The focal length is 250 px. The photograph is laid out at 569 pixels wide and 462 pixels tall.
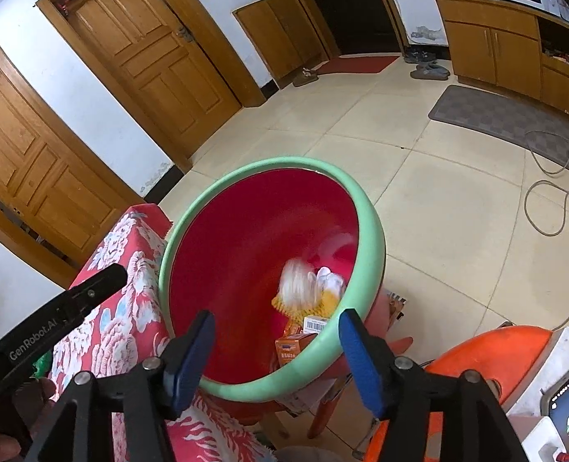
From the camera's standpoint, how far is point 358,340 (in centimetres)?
9.0

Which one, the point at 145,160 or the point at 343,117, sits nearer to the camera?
the point at 343,117

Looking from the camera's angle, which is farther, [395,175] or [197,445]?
[395,175]

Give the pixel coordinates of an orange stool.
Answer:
(481, 359)

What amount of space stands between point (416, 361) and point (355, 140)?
99.4 cm

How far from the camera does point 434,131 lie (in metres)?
0.946

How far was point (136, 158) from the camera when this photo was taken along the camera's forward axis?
1.543m

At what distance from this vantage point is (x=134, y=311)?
0.745ft

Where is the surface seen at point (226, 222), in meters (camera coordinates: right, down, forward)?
(-0.075, -0.011, 0.323)

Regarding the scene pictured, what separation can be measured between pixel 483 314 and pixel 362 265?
2.008 ft

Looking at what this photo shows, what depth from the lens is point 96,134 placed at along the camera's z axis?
50.11 inches

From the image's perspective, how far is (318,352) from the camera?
136mm

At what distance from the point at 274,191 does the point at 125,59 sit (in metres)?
2.038

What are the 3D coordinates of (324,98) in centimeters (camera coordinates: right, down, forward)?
(28.5, -92.7, 158.0)

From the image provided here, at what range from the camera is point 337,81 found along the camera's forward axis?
1705 mm

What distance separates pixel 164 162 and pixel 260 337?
173.5 centimetres

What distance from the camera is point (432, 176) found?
81.8 centimetres

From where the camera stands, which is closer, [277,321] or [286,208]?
[286,208]
